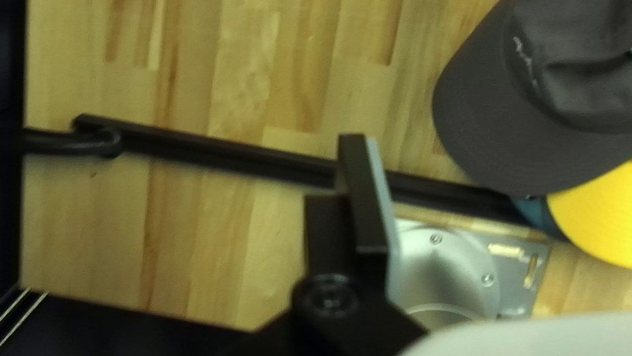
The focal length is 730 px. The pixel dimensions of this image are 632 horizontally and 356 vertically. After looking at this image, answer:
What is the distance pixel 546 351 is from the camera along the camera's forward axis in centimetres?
7.5

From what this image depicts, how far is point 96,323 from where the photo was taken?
3.306 ft

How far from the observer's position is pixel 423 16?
0.56 m

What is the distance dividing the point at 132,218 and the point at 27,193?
0.313 feet

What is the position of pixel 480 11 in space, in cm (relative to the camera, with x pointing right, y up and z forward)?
(12.3, 12.6, 55.5)

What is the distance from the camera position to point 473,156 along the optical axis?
533mm

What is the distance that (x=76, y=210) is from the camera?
62.7 cm

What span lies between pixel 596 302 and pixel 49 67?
498 mm

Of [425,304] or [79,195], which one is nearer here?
[425,304]

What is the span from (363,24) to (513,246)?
220 mm

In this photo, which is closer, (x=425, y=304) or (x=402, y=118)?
(x=425, y=304)

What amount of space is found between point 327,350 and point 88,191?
0.56 metres

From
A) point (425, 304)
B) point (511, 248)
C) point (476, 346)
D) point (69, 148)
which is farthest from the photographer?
point (511, 248)

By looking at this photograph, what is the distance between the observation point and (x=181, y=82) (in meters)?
0.59

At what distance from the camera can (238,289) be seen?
0.64 meters

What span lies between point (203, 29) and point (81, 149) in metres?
0.14

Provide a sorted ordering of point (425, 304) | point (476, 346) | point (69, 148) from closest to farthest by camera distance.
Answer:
point (476, 346), point (425, 304), point (69, 148)

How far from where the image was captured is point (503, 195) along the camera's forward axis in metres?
0.59

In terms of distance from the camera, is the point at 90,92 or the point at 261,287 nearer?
the point at 90,92

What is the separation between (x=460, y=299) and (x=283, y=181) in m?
0.18

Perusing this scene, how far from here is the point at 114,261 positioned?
64.1 cm

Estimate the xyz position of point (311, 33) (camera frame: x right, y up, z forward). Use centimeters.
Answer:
(-0.4, 11.3, 56.8)

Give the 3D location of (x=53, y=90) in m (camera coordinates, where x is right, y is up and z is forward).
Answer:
(-0.220, 0.074, 0.594)
